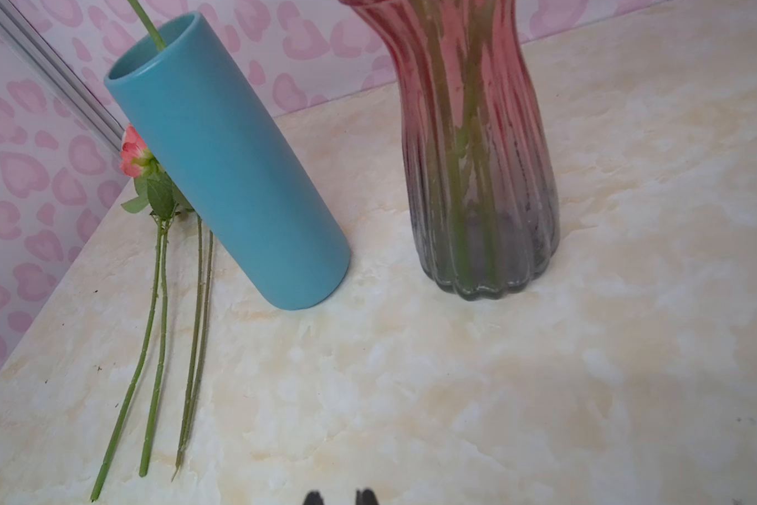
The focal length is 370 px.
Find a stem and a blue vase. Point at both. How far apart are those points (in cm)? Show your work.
Stem: pixel (119, 424), depth ≈ 37.8 cm
Blue vase: pixel (186, 98), depth ≈ 21.7 cm
Difference across the image ≈ 26.4 cm
Depth difference = 37.8 − 21.7 = 16.1 cm
Total distance = √(difference across the image² + depth difference²) = √(26.4² + 16.1²) = 30.9 cm
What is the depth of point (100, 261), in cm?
59.6
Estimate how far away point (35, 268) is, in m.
0.665
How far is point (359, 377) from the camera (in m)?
0.299
